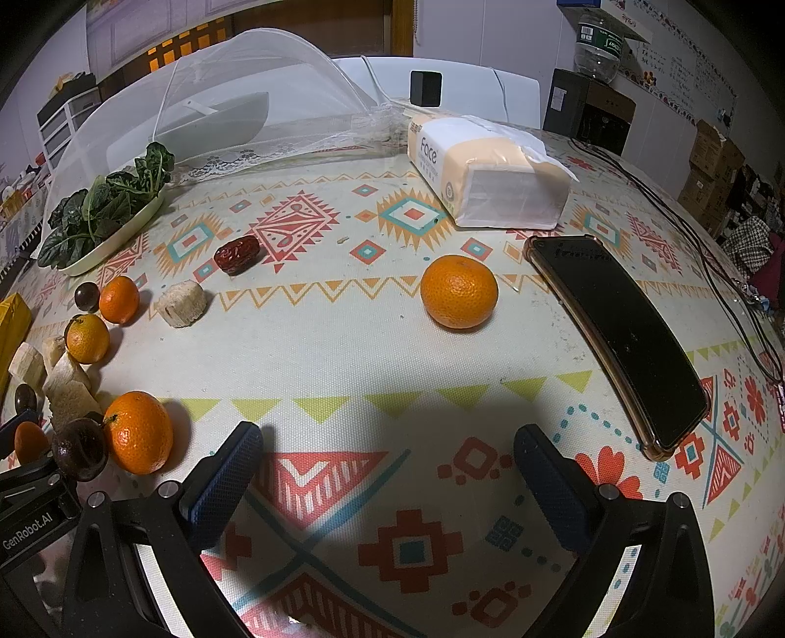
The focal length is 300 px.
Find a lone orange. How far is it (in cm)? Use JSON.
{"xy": [459, 291], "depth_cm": 12.5}
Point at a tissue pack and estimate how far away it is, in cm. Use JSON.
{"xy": [485, 177], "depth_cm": 16.1}
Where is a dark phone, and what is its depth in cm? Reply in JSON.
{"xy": [623, 339], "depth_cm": 12.6}
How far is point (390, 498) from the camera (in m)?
0.100
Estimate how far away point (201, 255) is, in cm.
18.6
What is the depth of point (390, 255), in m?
0.178
